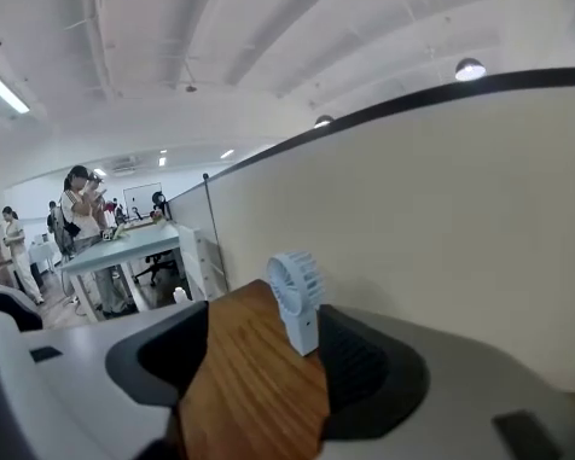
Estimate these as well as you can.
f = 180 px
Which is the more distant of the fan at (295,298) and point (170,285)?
Point (170,285) sits farther back.
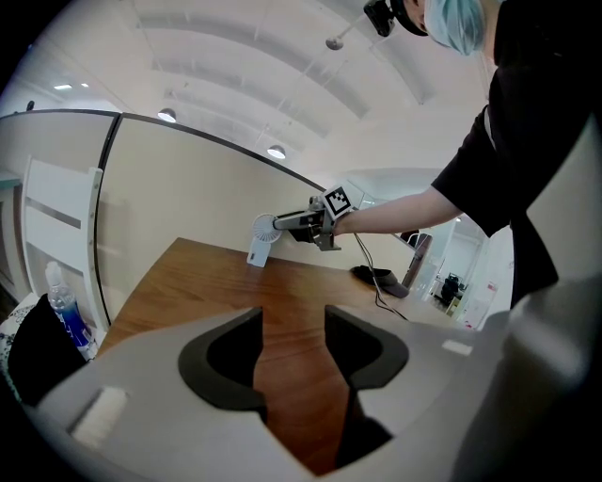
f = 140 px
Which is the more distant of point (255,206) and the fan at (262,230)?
Point (255,206) sits farther back.
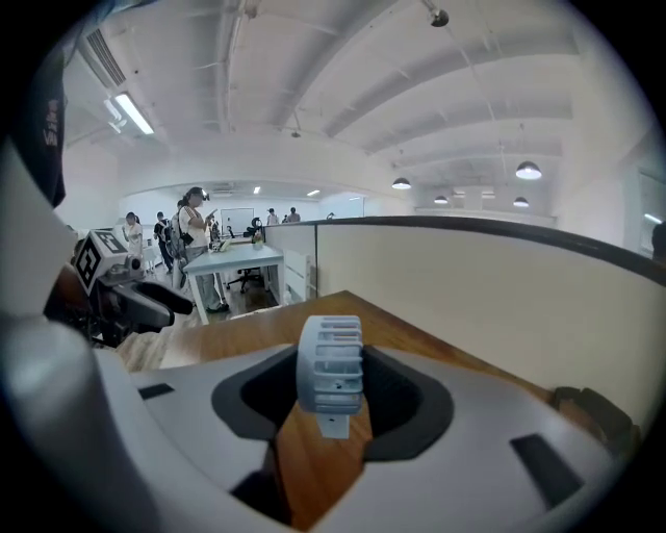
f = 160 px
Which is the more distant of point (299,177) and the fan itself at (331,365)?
Point (299,177) sits farther back.
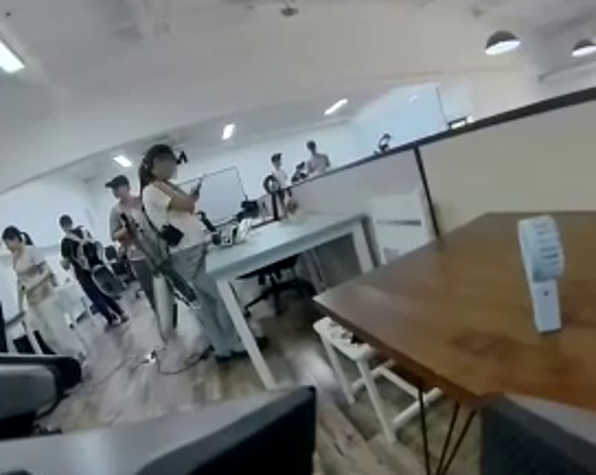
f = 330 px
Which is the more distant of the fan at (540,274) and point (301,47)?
Point (301,47) sits farther back.
